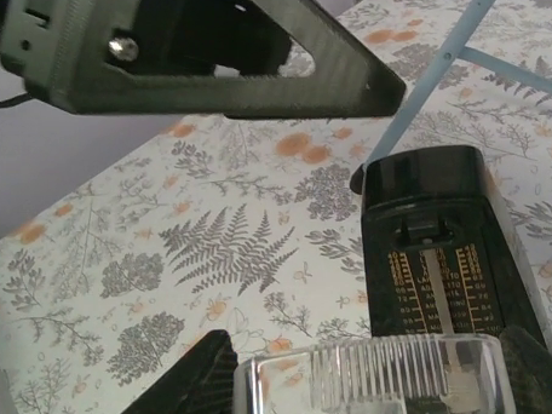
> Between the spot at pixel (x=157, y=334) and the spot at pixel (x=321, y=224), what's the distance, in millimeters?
157
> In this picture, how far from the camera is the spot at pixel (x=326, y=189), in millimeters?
489
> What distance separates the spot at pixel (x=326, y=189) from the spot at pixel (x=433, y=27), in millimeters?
320
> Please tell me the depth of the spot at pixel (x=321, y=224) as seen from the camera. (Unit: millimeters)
455
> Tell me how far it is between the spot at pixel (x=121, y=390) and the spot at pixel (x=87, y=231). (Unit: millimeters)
224
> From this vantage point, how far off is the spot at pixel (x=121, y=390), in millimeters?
407
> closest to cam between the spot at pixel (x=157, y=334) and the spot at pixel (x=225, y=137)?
spot at pixel (x=157, y=334)
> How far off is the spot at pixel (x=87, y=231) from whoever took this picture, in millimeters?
585
